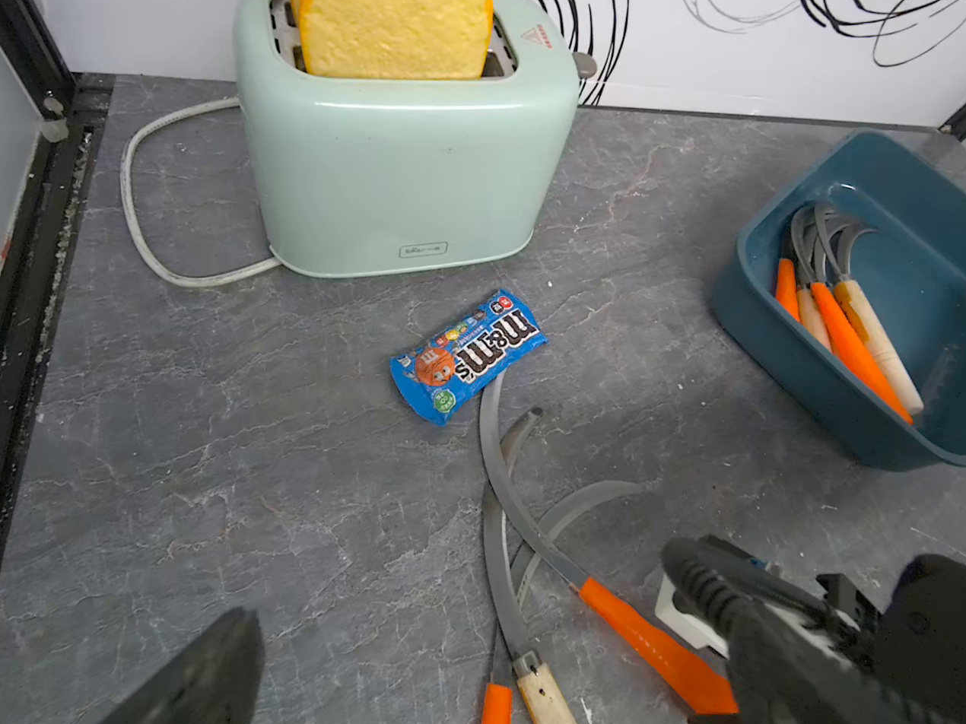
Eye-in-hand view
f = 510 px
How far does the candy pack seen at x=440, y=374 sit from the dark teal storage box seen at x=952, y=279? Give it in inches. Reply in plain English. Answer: I'd say 24.0 inches.
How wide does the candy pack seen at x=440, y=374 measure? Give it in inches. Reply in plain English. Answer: Roughly 2.1 inches.
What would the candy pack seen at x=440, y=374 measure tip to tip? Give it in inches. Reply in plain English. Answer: Approximately 4.9 inches.
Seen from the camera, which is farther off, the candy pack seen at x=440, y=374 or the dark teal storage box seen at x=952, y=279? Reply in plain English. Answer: The dark teal storage box is more distant.
